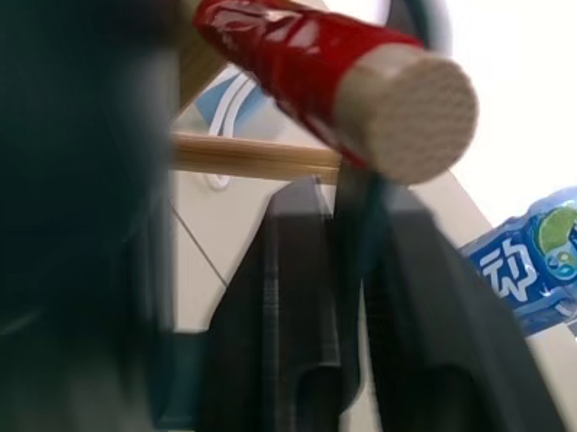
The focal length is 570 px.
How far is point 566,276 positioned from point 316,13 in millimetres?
314

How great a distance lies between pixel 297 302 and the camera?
6.7cm

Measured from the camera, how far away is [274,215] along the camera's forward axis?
0.08 m

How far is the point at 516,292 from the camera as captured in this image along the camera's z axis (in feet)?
1.13

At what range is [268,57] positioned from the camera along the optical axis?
2.36 inches

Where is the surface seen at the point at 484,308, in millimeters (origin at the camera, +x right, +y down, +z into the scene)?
(22, 10, 66)

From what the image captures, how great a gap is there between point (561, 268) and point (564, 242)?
0.01 m

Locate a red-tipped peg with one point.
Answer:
(321, 71)

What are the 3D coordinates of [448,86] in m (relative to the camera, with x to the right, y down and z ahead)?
(0.014, -0.012, 0.051)

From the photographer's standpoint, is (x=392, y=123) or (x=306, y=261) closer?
(x=392, y=123)

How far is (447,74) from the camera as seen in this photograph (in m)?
0.05

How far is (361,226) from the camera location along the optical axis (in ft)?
0.23

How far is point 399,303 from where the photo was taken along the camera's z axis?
6.6 cm

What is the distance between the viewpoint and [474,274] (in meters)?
0.07

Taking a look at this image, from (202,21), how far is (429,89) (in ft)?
0.12
